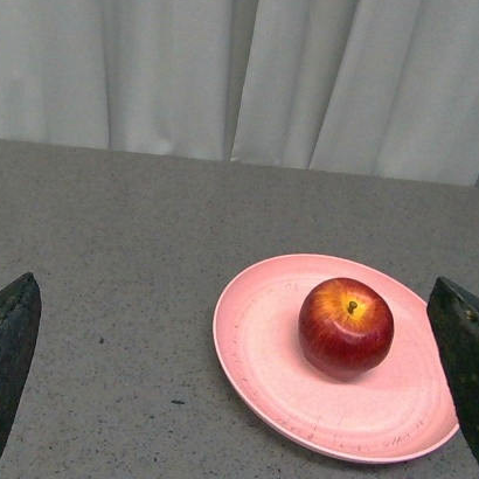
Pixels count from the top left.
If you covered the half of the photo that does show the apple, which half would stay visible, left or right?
Left.
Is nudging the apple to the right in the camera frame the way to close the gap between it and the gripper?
No.
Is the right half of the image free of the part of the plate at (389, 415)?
No.
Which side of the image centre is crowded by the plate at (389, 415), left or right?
Right.
